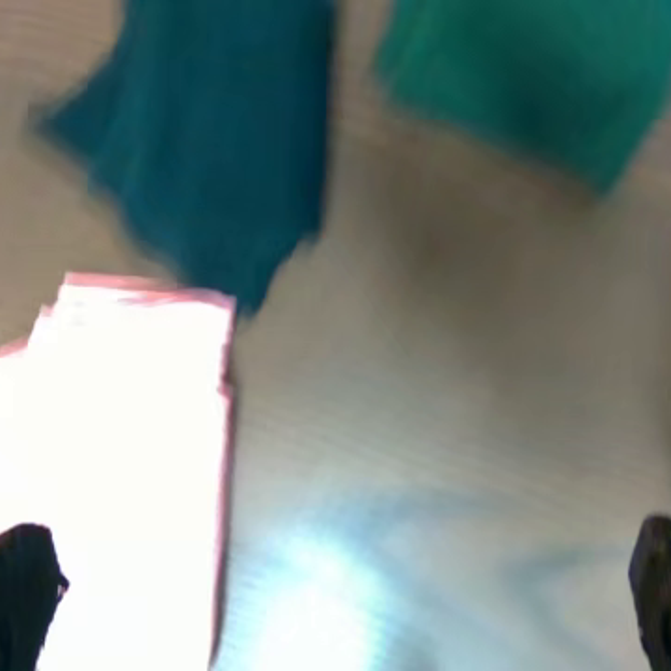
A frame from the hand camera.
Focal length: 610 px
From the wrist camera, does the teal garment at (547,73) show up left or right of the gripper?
right
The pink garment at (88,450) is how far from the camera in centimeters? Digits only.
33.9
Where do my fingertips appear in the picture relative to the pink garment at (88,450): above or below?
below
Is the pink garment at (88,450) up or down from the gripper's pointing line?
down
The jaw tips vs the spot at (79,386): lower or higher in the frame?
lower
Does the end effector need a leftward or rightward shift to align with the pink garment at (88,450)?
left
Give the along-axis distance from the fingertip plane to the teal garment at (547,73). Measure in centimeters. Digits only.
27.4
